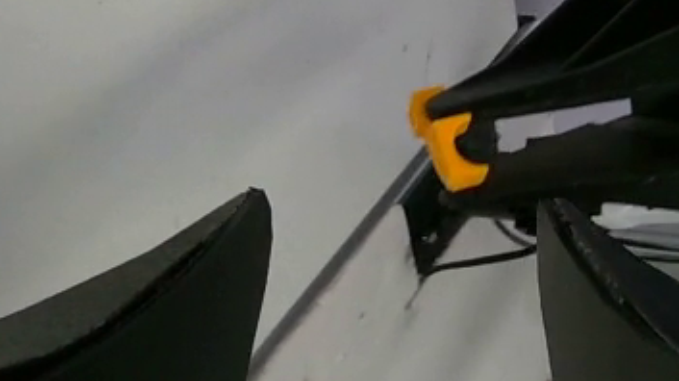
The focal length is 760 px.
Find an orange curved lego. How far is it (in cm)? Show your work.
Pixel: (460, 172)
Endpoints: (428, 149), (468, 127)
Size in the image = sqrt((468 - 428)**2 + (149 - 127)**2) = 46 px
Physical size ~ 1.2 cm
Distance from the camera = focal length * physical size / size in the image = 760 * 1.2 / 46 = 19.8 cm
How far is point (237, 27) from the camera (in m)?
0.427
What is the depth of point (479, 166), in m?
0.198
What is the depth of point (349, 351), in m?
0.548
